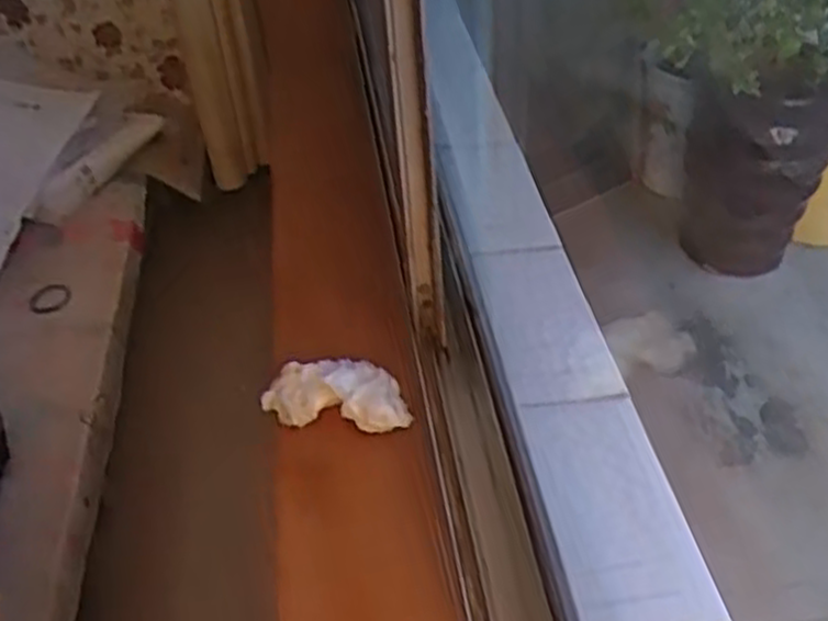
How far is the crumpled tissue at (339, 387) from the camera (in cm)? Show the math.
Opposite edges: (261, 403), (412, 415)
Actual size ≈ 11.5 cm
Apparent size = √((412 - 261)² + (415 - 403)²) = 151 px
Focal length ≈ 880 px
Depth = focal length × actual size / apparent size = 880 × 11.5 / 151 = 67.0 cm
